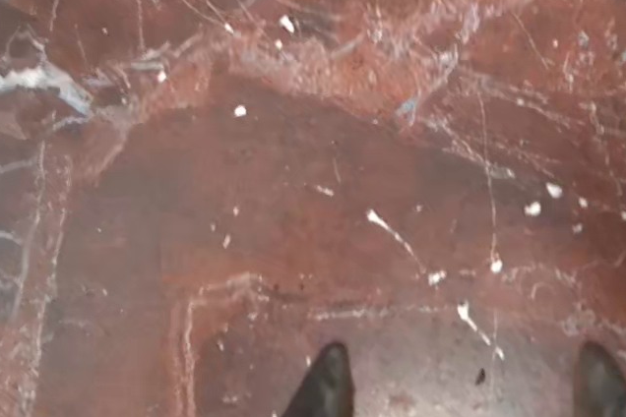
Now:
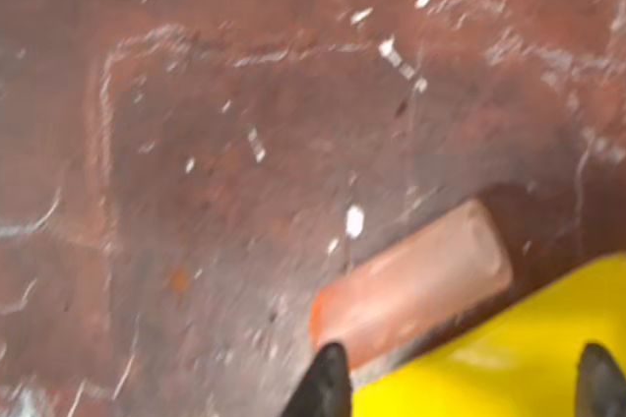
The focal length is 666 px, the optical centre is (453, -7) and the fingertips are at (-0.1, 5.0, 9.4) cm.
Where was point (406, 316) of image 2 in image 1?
out of view
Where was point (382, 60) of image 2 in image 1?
[460, 324]
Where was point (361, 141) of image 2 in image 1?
[443, 408]
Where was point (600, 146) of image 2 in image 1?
out of view
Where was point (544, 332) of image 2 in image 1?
out of view
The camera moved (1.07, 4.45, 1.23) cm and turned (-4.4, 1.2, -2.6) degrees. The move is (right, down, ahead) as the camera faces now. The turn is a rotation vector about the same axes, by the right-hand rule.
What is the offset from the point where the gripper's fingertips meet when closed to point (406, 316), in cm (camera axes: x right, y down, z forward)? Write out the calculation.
In image 1: out of view, so can't triangulate
Estimated depth ≈ 12.0 cm
Right of the camera ≈ -0.8 cm
Down from the camera ≈ 5.4 cm
Offset = (right, down, depth) - fingertips = (-0.8, 5.4, 12.0) - (-0.1, 5.0, 9.4) = (-0.7, 0.4, 2.6) cm
Is that point where the fingertips would close? no
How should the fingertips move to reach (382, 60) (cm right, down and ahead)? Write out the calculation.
In image 1: (460, 324)
Lens distortion: small, but non-square pixels can throw off triangulation
Estimated depth ≈ 14.1 cm
Right of the camera = (x - centre x) * depth / focal length = (382 - 453) * 14.1 / 666 = -1.5 cm
Down from the camera = (y - centre y) * depth / focal length = (60 - (-7)) * 14.1 / 666 = 1.4 cm
Offset = (right, down, depth) - fingertips = (-1.5, 1.4, 14.1) - (-0.1, 5.0, 9.4) = (-1.4, -3.6, 4.7) cm
Is that point where the fingertips would close? no
